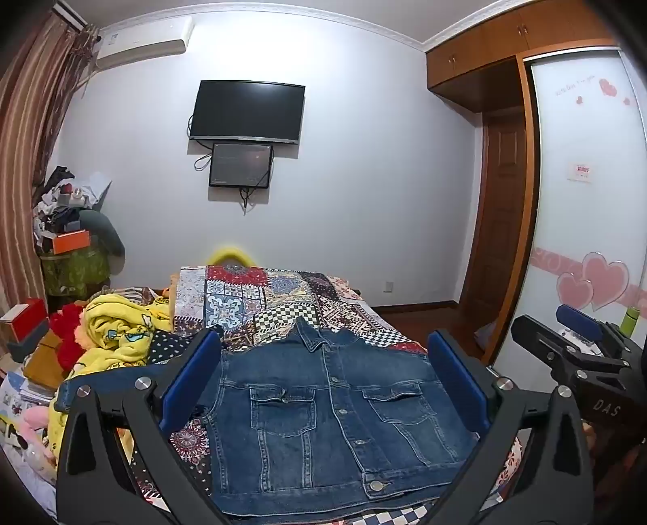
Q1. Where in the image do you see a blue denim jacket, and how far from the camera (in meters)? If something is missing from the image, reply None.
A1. (332, 420), 0.36 m

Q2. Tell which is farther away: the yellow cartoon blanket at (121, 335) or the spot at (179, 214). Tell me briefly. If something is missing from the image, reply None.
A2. Looks like the spot at (179, 214).

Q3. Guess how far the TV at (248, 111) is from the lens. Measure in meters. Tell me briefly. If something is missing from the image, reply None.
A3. Around 1.32 m.

